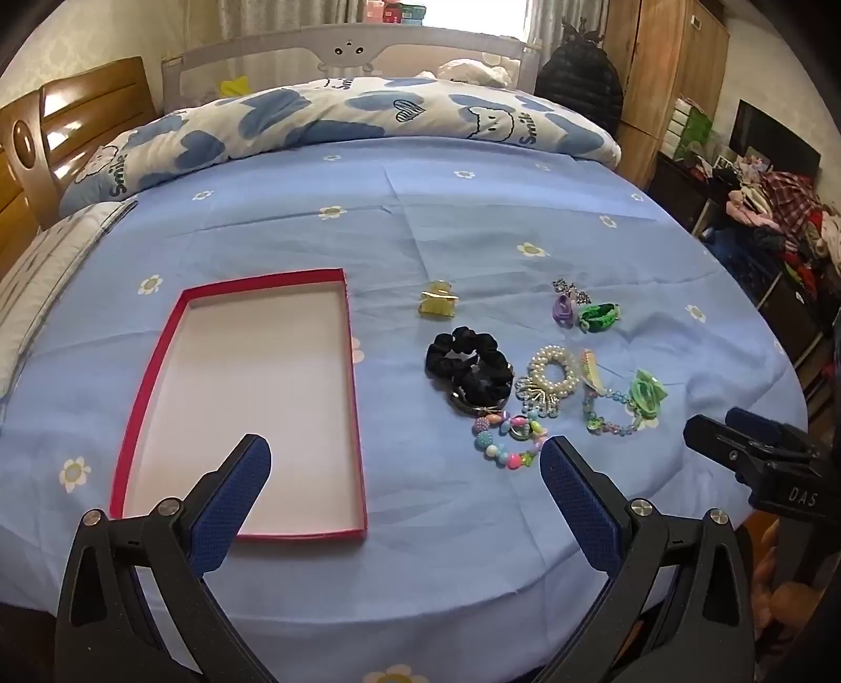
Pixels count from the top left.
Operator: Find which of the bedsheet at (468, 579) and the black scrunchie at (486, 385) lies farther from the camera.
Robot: the black scrunchie
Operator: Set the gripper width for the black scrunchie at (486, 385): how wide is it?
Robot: about 5.7 cm
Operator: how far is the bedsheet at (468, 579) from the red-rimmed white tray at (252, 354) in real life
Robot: about 28.0 cm
